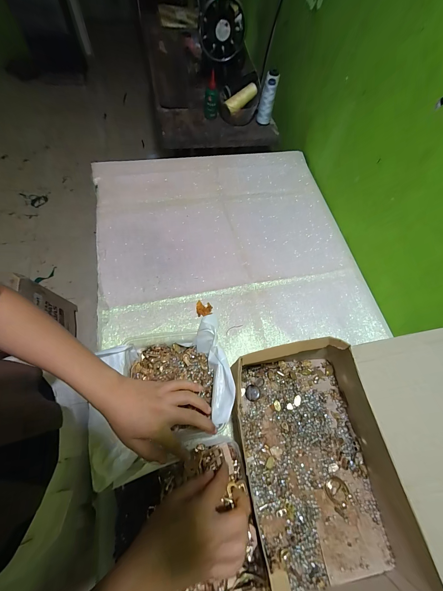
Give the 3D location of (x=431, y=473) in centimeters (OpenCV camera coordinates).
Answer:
(27.6, 23.5, 32.1)

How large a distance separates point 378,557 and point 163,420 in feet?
1.274

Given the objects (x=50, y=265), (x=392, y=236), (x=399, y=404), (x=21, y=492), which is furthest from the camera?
(x=50, y=265)

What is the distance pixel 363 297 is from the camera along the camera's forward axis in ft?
1.816

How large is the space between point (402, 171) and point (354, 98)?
217 millimetres

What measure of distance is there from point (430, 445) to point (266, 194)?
23.77 inches

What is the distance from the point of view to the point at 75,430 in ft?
1.139

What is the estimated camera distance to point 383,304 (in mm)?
525

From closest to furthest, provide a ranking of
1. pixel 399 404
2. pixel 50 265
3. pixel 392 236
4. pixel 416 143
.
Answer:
pixel 399 404 < pixel 416 143 < pixel 392 236 < pixel 50 265

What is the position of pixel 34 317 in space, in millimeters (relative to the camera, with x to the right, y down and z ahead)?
(-245, 30, 309)

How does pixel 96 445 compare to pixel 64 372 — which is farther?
pixel 96 445

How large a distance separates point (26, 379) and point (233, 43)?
926 mm

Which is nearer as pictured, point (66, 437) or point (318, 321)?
point (66, 437)

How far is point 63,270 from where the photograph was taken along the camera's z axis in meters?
1.289

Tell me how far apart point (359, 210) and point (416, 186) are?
0.135m

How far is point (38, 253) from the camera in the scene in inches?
51.73

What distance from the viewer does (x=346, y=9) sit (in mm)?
505

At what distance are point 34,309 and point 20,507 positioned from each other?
0.219m

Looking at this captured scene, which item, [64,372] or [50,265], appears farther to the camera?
[50,265]

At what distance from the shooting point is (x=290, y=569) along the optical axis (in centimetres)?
34.5

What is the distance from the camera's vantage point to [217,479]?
0.285 metres

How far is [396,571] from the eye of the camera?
0.353m

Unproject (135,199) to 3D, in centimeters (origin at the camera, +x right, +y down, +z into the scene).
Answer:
(-22.4, -24.8, 62.0)
